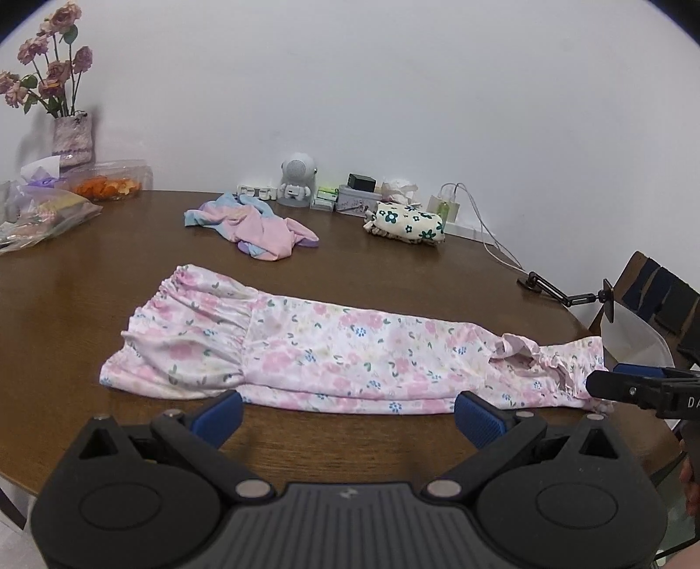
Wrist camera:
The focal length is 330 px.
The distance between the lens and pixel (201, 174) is 73.4 cm.
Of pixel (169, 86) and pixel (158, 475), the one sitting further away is pixel (169, 86).
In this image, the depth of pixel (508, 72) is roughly 62.5 cm.
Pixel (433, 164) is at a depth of 76.9 cm.
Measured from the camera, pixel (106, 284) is 31.6 cm away.
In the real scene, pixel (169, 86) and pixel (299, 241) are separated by 61.8 cm, point to point.
